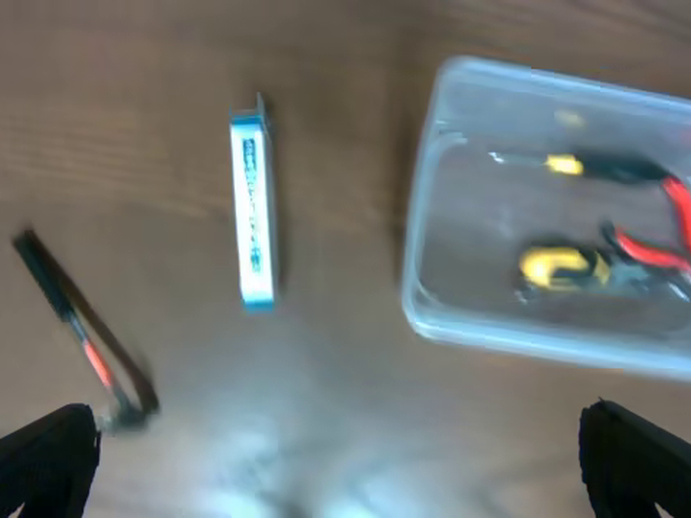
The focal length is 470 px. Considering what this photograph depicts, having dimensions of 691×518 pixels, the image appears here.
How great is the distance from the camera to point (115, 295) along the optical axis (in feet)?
1.26

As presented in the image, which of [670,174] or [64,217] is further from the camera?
[670,174]

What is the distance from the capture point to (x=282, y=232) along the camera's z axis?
0.40 meters

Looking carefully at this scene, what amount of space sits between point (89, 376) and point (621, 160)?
1.609 ft

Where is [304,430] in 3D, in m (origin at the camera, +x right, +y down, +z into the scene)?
(-0.034, 0.144, 0.392)

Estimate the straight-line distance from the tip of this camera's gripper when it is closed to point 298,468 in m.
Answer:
0.33

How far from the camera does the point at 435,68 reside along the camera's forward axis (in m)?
0.41

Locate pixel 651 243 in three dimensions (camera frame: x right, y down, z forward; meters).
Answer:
(0.274, -0.013, 0.412)

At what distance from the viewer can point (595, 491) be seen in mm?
91

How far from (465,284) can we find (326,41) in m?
0.24

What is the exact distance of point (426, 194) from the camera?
40.2 cm

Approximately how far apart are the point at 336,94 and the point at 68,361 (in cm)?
31.4

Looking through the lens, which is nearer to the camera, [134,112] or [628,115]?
[134,112]

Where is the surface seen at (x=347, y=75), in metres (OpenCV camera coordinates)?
(0.002, -0.158, 0.401)

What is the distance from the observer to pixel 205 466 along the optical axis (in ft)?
1.27

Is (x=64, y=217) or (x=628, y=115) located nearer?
(x=64, y=217)

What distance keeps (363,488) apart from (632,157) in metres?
0.37

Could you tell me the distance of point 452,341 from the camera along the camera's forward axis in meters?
0.40

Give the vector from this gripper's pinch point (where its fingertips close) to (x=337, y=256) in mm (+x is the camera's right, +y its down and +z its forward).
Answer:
(-7, -36, 302)

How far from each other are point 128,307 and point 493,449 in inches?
13.03

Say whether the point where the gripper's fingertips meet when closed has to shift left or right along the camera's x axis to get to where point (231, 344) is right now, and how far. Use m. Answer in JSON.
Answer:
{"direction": "left", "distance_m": 0.095}

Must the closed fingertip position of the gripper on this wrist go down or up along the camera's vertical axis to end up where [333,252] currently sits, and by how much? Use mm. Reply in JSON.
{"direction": "up", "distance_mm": 39}

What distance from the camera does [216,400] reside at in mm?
388

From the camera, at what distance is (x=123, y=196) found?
387 millimetres

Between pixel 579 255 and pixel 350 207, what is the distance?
0.20 meters
